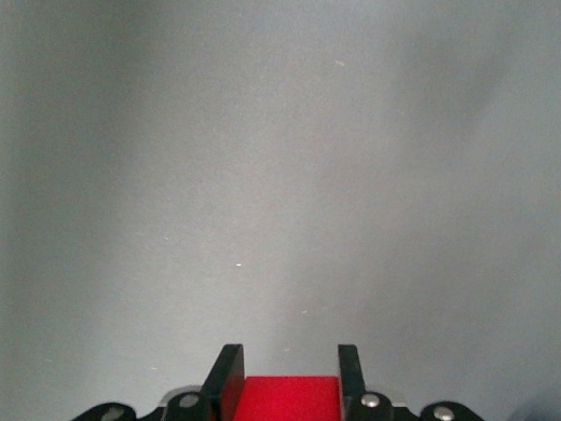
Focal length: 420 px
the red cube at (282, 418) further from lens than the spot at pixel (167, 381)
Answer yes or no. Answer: No.
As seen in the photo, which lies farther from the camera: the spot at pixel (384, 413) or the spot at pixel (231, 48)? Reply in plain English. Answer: Looks like the spot at pixel (231, 48).
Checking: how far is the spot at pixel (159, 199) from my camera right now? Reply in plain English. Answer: Around 33.8 centimetres.
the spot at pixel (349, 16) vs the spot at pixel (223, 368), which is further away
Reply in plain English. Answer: The spot at pixel (349, 16), it's more distant.
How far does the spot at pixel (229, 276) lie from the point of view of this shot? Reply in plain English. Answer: That's 35.1 centimetres.
